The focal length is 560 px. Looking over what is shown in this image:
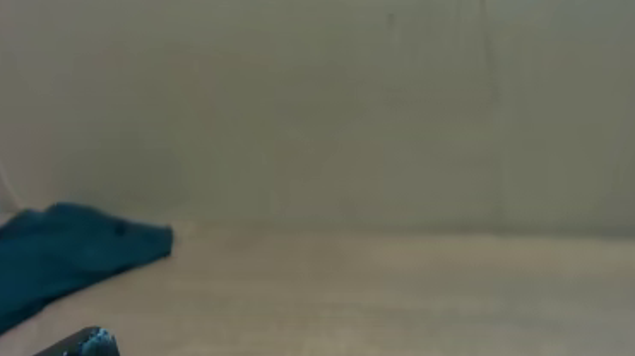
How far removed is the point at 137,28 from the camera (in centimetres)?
72.1

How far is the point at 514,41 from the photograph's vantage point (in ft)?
1.812

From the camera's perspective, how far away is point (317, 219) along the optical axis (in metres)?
0.746

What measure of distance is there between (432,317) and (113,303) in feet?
1.181

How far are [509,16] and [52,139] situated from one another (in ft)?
2.253

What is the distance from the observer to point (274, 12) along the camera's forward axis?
2.097 ft

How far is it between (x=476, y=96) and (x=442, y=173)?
10.4cm

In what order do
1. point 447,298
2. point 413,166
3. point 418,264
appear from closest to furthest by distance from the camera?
point 447,298, point 418,264, point 413,166

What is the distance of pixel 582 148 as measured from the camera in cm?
57.2

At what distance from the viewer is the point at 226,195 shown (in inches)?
31.10

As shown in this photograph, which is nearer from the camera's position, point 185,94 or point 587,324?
point 587,324

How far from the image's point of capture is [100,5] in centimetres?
72.7

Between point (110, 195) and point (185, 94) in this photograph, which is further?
point (110, 195)

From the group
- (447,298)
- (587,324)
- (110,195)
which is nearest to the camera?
(587,324)

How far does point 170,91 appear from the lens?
0.746 m

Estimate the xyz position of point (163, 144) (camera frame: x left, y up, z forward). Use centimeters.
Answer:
(20.9, 4.7, 79.3)

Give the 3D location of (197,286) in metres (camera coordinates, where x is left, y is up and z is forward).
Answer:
(0.134, -0.123, 0.658)

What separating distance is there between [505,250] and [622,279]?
0.415ft

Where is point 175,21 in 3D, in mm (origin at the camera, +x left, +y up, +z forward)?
(172, 192, 695)

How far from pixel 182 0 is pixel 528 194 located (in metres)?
0.468

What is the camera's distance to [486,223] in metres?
0.654

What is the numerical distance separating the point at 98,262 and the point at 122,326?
0.155 meters

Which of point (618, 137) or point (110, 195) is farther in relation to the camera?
point (110, 195)
